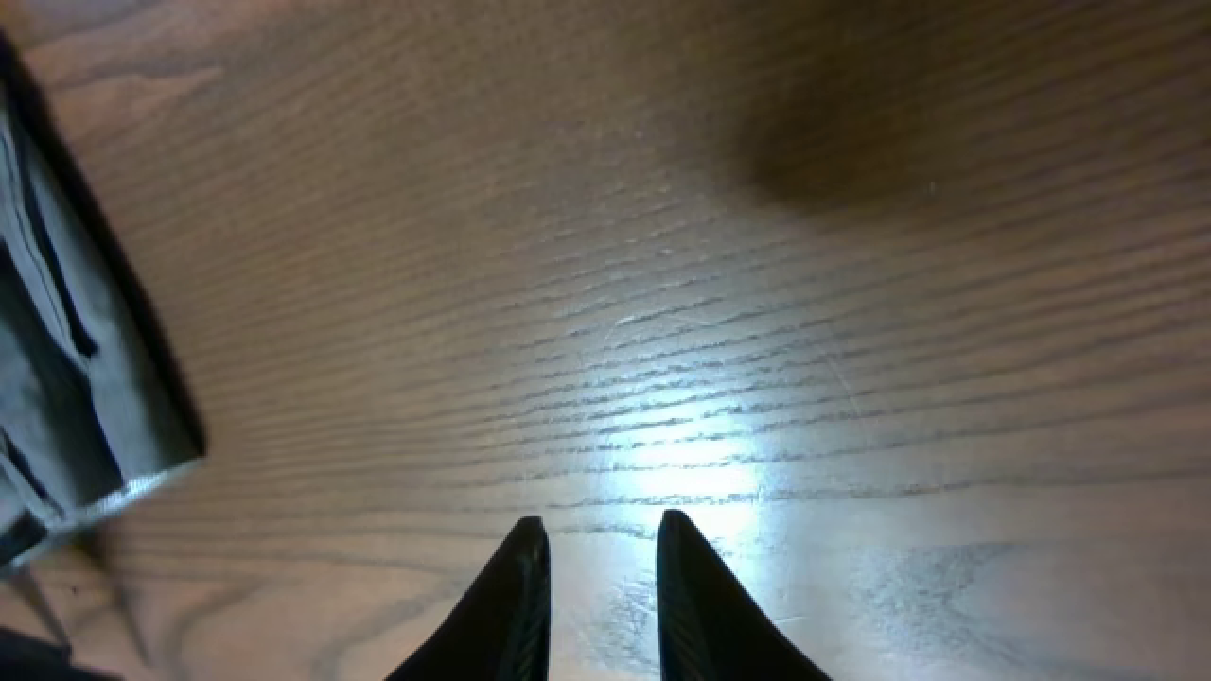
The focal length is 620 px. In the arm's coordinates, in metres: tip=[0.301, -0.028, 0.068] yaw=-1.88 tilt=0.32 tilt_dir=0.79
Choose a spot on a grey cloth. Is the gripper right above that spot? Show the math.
Grey cloth: pixel (95, 436)
Spot straight below the gripper: (685, 383)
Gap right in the picture ≈ -0.230 m
Gap up in the picture ≈ -0.044 m
Picture right, in the arm's axes = (cos(yaw), sin(yaw)) = (cos(-1.88), sin(-1.88)) = (-0.304, -0.953)
Picture up, in the arm's axes = (-sin(yaw), cos(yaw)) = (0.953, -0.304)
Move = gap right × picture right + gap up × picture up = -0.230 × (-0.304, -0.953) + (-0.044) × (0.953, -0.304) = (0.028, 0.233) m
Goal = tip + move = (0.301, -0.028) + (0.028, 0.233) = (0.329, 0.205) m
Length of the move = √(0.028² + 0.233²) = 0.235 m
Lined up (within 0.02 m)? 0.235 ≥ 0.02, so no
